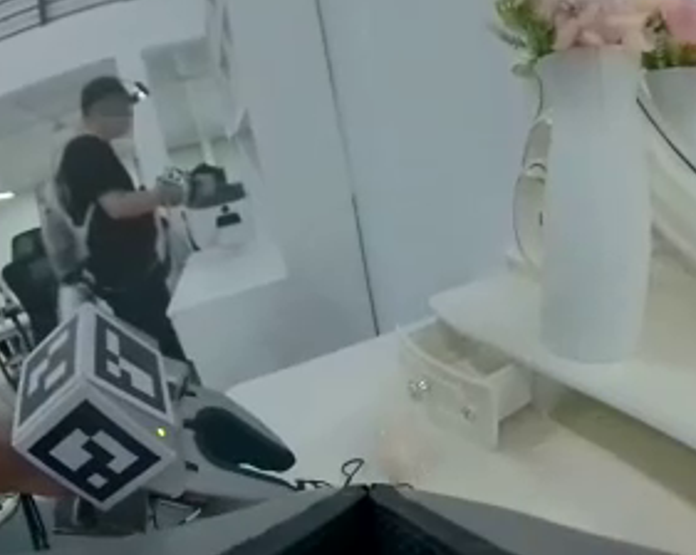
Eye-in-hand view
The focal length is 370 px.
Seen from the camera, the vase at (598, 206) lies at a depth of 24.2 centimeters.
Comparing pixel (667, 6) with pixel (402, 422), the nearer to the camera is pixel (667, 6).
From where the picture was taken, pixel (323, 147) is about 103.7 centimeters away.
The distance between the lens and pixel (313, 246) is 109.9 centimeters.
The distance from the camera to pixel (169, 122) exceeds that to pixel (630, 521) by 270.8 centimeters.
